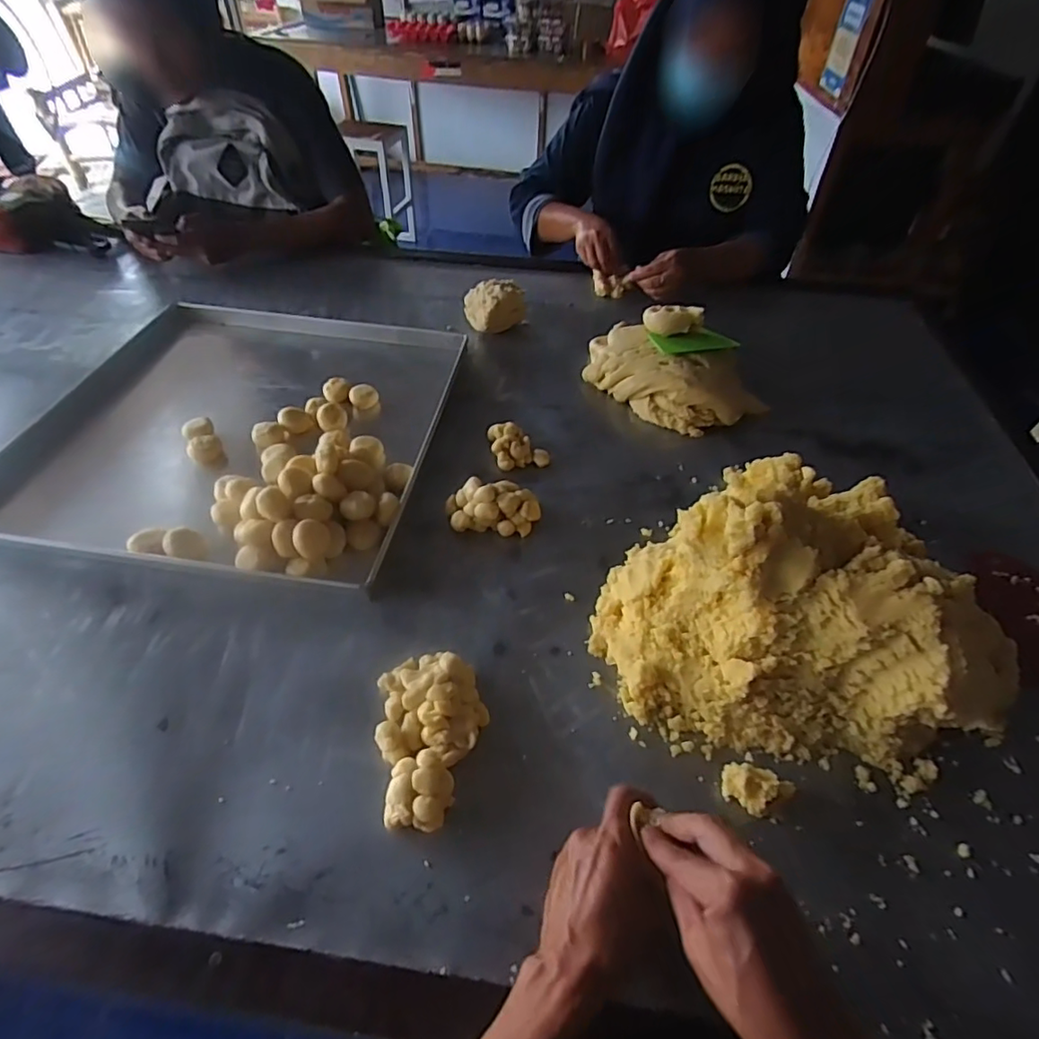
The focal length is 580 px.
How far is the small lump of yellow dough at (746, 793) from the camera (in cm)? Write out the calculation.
Endpoints: (720, 790), (780, 790)
Physical span ≈ 5.0 cm
Span in pixels = 780 - 720 = 60 px
Depth = focal length · physical span / span in pixels = 580 · 5.0 / 60 = 48.3 cm
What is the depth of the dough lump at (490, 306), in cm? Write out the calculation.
Endpoints: (463, 306), (526, 306)
Physical span ≈ 10.8 cm
Span in pixels = 526 - 463 = 63 px
Depth = focal length · physical span / span in pixels = 580 · 10.8 / 63 = 99.4 cm
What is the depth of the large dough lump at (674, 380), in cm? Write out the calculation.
Endpoints: (651, 306), (729, 426)
Physical span ≈ 21.4 cm
Span in pixels = √((729 - 651)² + (426 - 306)²) = 143 px
Depth = focal length · physical span / span in pixels = 580 · 21.4 / 143 = 86.8 cm
